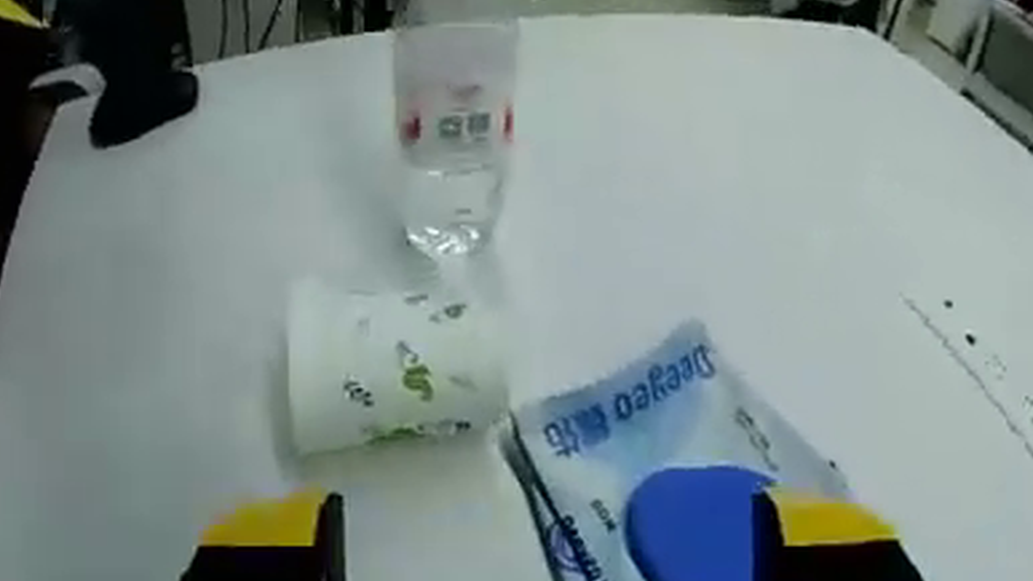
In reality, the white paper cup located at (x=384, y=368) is 53 mm wide.
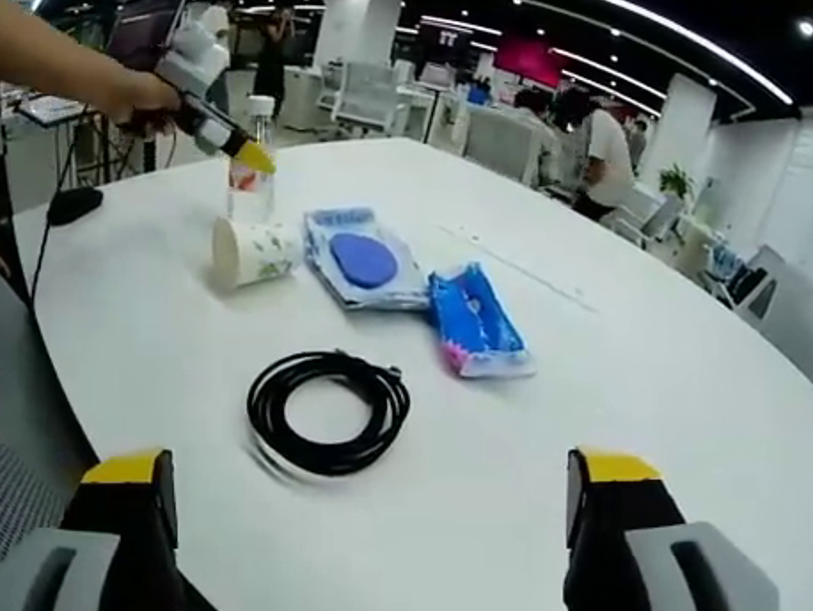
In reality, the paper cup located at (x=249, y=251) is 57 mm wide.
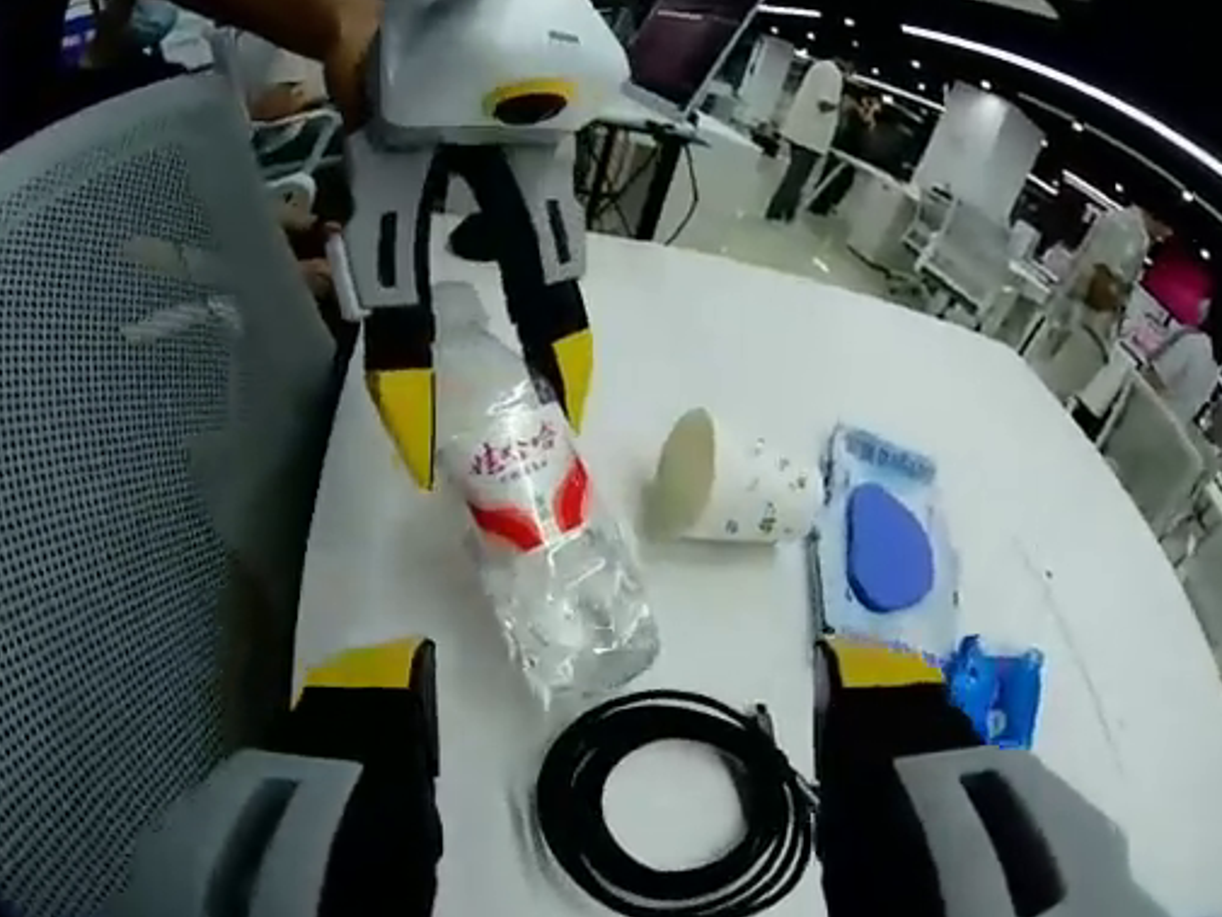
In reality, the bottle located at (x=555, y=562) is 47 mm wide.
